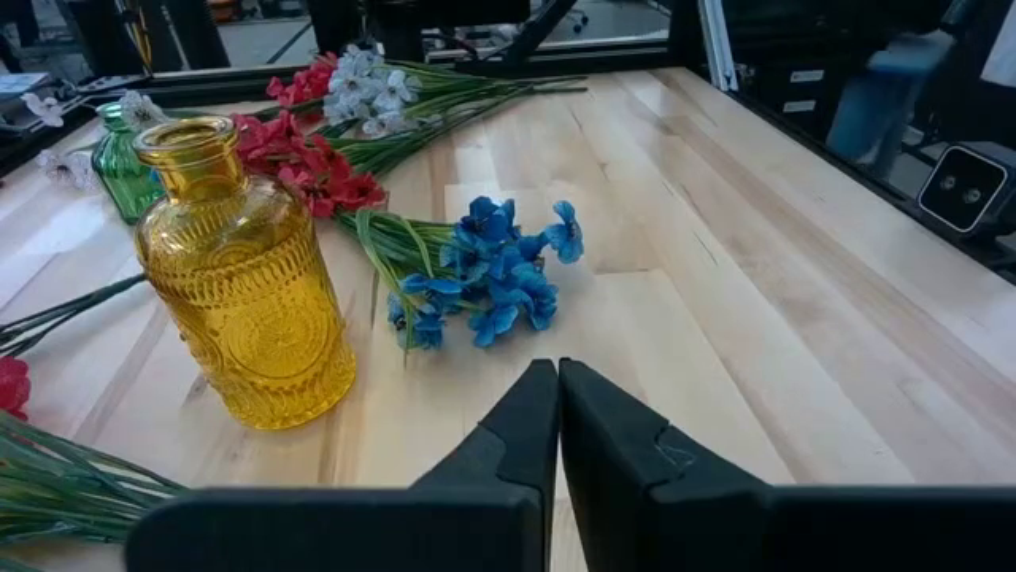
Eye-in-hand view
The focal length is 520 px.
If the robot picked up the yellow vase at x=224, y=239 and set it down at the green vase at x=132, y=185, would the object move farther from the camera or closer to the camera?
(A) farther (B) closer

A

Can you confirm whether the yellow vase at x=224, y=239 is narrower than 1 inch?
(A) Yes (B) No

B

Which side of the image should the yellow vase at x=224, y=239 move toward to become horizontally centred?
(A) left (B) right

B

